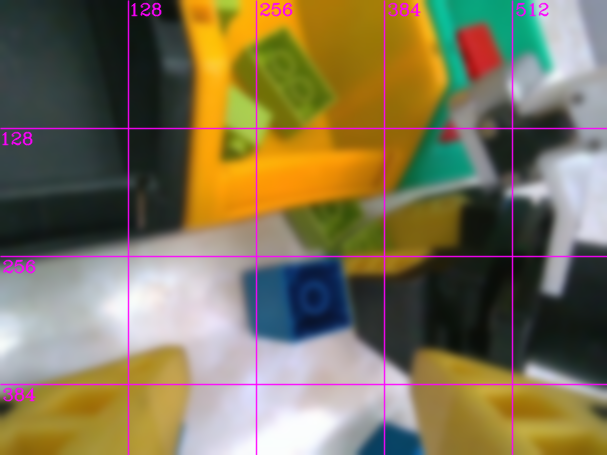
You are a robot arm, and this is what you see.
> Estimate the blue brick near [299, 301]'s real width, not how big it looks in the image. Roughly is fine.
3 centimeters
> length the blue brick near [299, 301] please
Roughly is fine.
5 centimeters
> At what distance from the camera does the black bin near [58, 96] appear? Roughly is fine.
15 centimeters
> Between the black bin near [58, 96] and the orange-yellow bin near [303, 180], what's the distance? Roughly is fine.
11 centimeters
